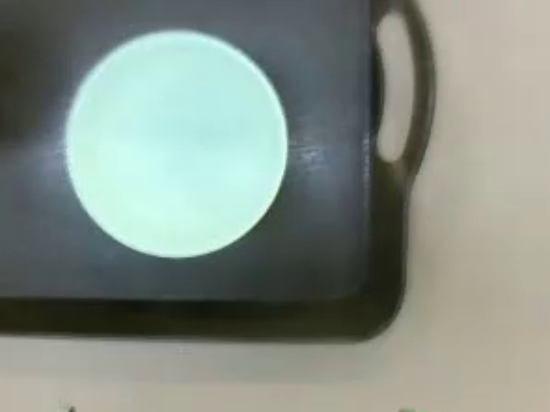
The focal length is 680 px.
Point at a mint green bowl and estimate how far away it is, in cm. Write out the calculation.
Pixel: (178, 131)
Edge pixels: (176, 30), (176, 258)
Size in the image = 258 - 30 = 228 px
True size ~ 11.6 cm
Depth = focal length * true size / size in the image = 680 * 11.6 / 228 = 34.6 cm
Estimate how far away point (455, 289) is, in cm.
39.6
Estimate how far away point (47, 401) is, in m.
0.430
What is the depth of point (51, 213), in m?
0.406
